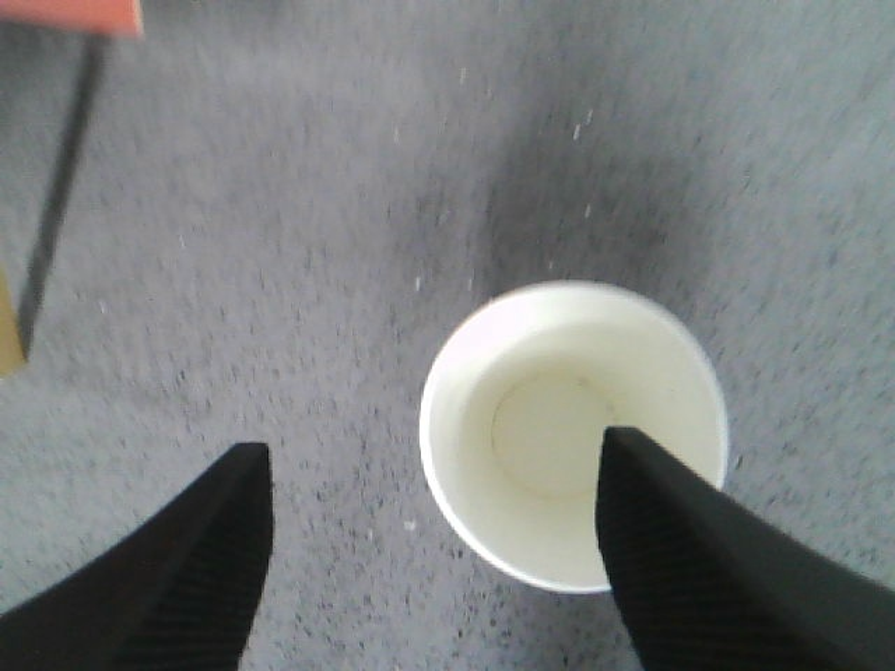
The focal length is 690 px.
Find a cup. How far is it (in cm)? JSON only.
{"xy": [561, 362], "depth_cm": 27.5}
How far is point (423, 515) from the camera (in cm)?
32.4
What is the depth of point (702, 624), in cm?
8.2
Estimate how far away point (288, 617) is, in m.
0.32
